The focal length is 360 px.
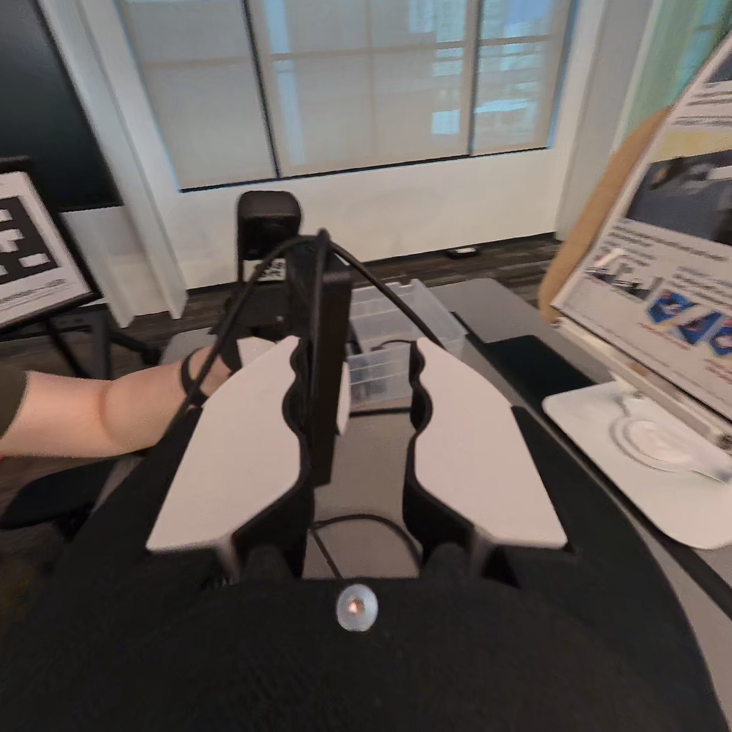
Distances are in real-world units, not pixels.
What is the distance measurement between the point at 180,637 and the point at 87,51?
2969 millimetres

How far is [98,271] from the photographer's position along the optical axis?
2271 mm

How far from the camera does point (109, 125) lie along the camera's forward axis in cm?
202.7

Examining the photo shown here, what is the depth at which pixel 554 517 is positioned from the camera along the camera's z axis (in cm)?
6.7

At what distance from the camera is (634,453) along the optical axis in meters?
0.421

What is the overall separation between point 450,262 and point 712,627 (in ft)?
9.814

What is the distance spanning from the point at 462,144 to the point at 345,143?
95.0cm

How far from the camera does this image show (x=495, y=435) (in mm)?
85

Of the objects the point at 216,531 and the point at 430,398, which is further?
the point at 430,398

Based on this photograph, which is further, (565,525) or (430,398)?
(430,398)

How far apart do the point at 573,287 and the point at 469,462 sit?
0.420 metres

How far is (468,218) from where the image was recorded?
10.060ft

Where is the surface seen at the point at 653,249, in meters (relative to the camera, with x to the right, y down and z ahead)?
(0.278, -0.113, 0.342)

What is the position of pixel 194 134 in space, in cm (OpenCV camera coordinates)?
(-115.7, -157.0, 237.1)

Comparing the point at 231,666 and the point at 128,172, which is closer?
the point at 231,666

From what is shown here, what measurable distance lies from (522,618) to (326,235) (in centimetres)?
15.7

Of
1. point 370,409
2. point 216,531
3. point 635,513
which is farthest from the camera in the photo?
point 370,409

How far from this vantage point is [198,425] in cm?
8.7

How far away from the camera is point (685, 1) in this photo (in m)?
2.267

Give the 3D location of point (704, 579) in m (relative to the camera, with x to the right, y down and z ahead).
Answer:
(0.299, 0.187, 0.318)

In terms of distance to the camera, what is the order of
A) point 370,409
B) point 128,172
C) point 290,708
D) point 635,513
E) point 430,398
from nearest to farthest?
point 290,708
point 430,398
point 635,513
point 370,409
point 128,172

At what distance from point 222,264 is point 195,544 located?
3060 mm

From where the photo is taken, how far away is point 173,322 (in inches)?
98.65
